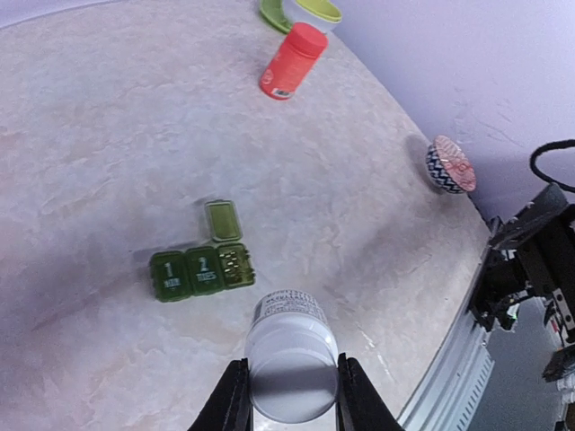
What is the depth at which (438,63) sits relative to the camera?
58.4cm

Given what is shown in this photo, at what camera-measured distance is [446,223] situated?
1.654 ft

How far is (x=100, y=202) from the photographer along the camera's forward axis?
0.257 meters

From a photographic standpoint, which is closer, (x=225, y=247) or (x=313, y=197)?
(x=225, y=247)

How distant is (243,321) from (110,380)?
5.11 inches

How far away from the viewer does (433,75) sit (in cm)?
60.5

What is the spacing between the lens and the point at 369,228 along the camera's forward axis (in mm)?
404

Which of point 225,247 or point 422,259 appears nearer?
point 225,247

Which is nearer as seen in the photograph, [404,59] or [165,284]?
[165,284]

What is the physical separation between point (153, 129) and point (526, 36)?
0.671 metres

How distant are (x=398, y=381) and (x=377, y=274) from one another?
134 millimetres

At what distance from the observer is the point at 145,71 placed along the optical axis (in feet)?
1.133

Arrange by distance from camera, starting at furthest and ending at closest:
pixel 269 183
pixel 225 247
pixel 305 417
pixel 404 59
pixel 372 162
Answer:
pixel 404 59 > pixel 372 162 > pixel 269 183 > pixel 225 247 > pixel 305 417

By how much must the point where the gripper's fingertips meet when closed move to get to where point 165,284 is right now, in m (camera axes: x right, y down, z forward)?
(-0.098, 0.003, 0.140)

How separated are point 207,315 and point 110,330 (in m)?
0.086

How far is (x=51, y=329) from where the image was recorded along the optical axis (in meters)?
0.192

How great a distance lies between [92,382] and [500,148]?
2.534ft

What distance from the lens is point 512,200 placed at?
59.4cm

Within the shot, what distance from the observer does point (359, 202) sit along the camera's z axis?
0.416 meters

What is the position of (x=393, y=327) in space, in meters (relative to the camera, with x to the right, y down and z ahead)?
(0.127, 0.134, 0.353)

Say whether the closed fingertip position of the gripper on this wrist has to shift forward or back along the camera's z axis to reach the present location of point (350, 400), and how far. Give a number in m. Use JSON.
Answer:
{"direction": "back", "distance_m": 0.023}

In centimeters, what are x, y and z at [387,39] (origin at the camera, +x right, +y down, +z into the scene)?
(22.9, -40.7, 63.3)

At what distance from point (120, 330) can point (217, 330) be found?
0.277 feet

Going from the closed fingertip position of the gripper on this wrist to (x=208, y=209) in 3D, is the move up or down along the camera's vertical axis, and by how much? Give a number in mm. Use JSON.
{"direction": "up", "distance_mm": 57}

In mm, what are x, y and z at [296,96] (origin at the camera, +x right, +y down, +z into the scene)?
(13, -180, 455)

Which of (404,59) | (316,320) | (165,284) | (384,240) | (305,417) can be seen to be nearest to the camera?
(305,417)

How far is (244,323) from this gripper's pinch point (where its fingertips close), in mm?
192
